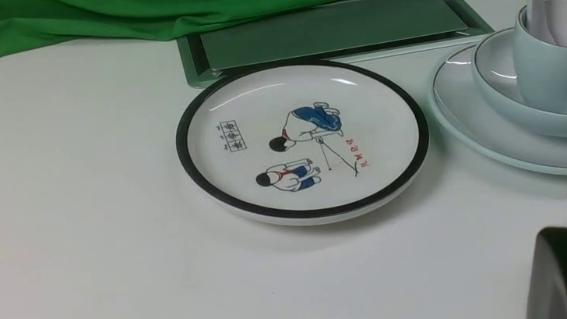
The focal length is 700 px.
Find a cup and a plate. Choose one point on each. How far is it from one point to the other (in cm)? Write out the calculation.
Cup: at (559, 69), depth ≈ 51.9 cm
Plate: at (303, 135), depth ≈ 55.5 cm
Difference across the image ≈ 19.6 cm
Depth difference = 55.5 - 51.9 = 3.6 cm
Distance = √(difference across the image² + depth difference²) = √(19.6² + 3.6²) = 19.9 cm
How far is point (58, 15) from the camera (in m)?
0.675
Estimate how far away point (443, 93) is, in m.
0.588
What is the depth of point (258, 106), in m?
0.583
